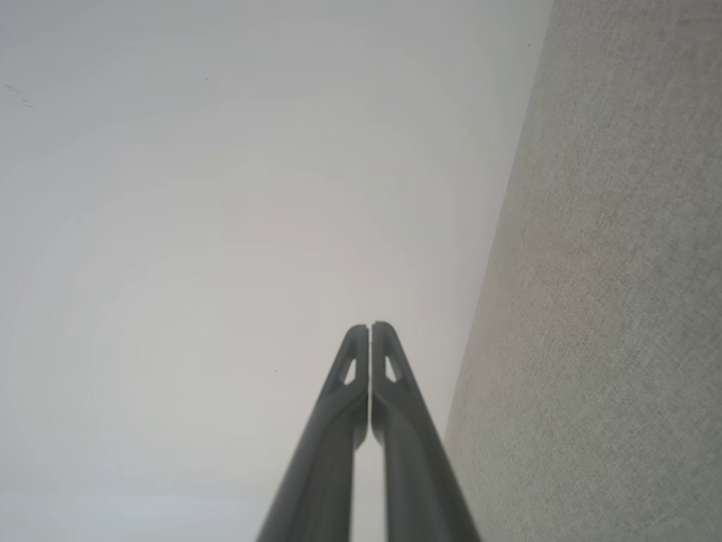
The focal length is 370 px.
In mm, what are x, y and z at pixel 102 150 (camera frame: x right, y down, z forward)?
(-331, -155, 470)

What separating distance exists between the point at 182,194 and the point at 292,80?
0.210 meters

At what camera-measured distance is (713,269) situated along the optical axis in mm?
142

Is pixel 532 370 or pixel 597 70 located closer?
pixel 597 70

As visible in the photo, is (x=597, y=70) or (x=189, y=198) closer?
(x=597, y=70)

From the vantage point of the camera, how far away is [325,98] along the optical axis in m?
0.451

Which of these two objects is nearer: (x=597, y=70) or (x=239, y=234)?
(x=597, y=70)

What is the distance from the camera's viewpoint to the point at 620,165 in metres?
0.200

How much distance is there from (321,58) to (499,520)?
53.1cm

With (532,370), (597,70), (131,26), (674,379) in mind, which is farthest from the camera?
(131,26)

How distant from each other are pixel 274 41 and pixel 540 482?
1.671 ft

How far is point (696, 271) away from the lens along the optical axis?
0.150m

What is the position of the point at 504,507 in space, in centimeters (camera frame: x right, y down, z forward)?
(13.4, 22.1, 34.2)

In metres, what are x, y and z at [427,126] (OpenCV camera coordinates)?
(0.086, -0.186, 0.473)

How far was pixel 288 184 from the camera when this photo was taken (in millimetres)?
498

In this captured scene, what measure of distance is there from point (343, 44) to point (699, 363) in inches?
17.39

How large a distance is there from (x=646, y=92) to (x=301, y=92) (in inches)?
14.39

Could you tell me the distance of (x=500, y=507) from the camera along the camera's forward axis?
0.353 meters

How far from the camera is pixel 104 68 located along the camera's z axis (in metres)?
0.432

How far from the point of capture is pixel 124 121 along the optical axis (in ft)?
1.499

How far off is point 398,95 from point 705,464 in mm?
439

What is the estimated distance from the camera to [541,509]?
271 millimetres

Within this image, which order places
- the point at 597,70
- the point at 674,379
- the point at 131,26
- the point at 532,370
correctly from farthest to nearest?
the point at 131,26 > the point at 532,370 > the point at 597,70 > the point at 674,379
